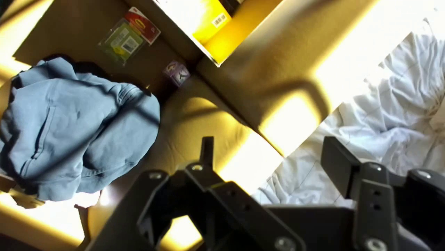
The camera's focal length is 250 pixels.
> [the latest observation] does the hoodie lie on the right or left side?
left
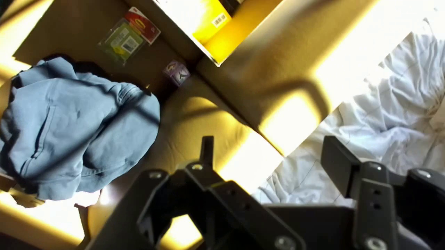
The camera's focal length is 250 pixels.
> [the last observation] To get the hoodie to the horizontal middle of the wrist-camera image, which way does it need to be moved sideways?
right
